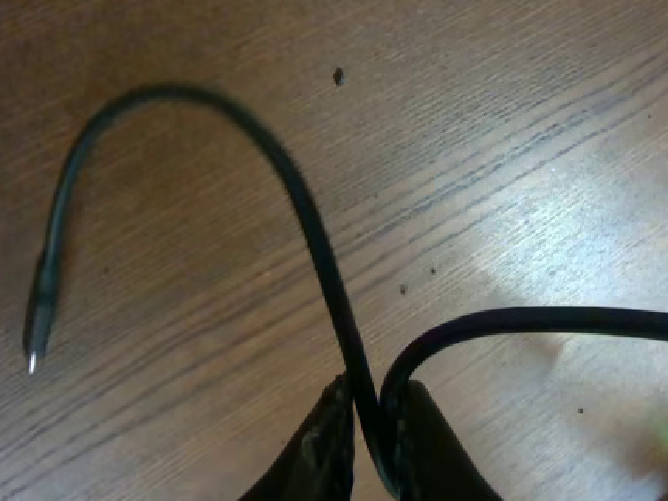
- How far apart sideways are the gripper tips and the small plug @ x=41, y=309, and in what direction? No need to be exact.
- It comes to 0.12 metres left.
- 0.051 metres forward along the gripper axis — would that still leave it short of the small plug @ x=41, y=309?
- yes
